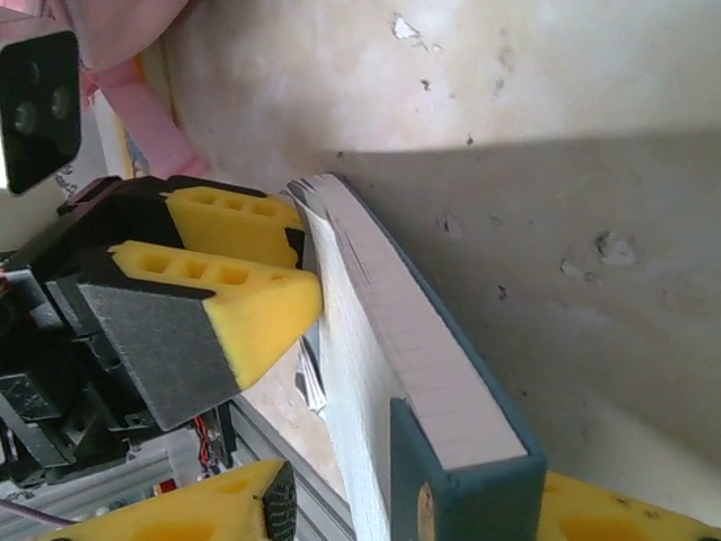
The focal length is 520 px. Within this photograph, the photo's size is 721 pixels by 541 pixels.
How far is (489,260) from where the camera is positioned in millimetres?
129

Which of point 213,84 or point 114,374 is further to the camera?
point 213,84

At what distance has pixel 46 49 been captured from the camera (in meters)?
0.154

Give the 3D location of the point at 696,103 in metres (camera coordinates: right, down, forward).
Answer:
(0.055, -0.027, 0.082)

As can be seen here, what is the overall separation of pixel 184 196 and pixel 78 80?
0.163 feet

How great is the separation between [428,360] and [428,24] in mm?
92

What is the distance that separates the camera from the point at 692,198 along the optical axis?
0.085 meters

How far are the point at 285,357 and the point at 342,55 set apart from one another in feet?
0.517

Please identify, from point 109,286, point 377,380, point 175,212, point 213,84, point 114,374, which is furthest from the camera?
point 213,84

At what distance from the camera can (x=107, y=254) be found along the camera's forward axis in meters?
0.160

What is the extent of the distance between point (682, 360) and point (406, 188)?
8.6cm

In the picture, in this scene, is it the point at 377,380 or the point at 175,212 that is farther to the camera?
the point at 175,212

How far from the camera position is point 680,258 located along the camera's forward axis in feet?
0.291

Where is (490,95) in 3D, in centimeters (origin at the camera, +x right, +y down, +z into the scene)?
(3.0, -4.0, 11.8)

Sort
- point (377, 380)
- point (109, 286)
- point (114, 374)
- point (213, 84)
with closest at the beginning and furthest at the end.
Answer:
point (377, 380) → point (109, 286) → point (114, 374) → point (213, 84)

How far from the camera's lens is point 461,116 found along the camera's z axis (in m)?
0.127

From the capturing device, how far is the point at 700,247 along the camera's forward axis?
0.280 feet

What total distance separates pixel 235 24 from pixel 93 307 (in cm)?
14.5

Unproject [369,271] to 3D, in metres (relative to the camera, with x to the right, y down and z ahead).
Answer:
(0.002, 0.000, 0.106)

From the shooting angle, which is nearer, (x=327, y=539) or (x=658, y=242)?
(x=658, y=242)

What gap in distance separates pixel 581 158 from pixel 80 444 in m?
0.174

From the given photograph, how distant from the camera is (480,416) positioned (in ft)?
0.213

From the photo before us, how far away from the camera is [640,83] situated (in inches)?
3.49
